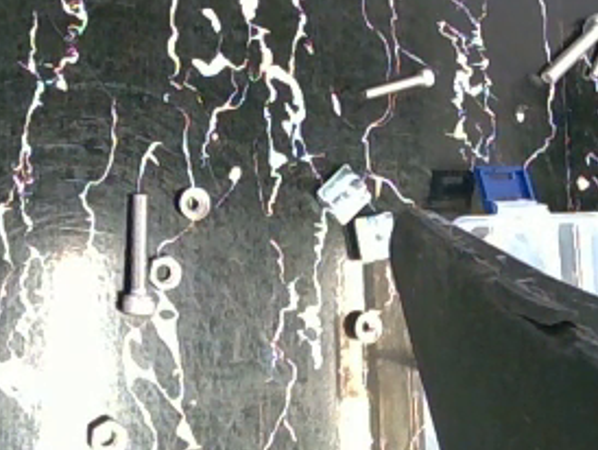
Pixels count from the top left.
So how far away from us is point [551, 154] in this picture? Give it in centimeters. It's roughly 44.5 centimetres from the lens.
point [29, 429] or point [487, 295] nearer to camera Point [487, 295] is closer to the camera.
What's the z-distance of point [286, 304] from the camera? Give it in centimeters. 37.9 centimetres from the camera.
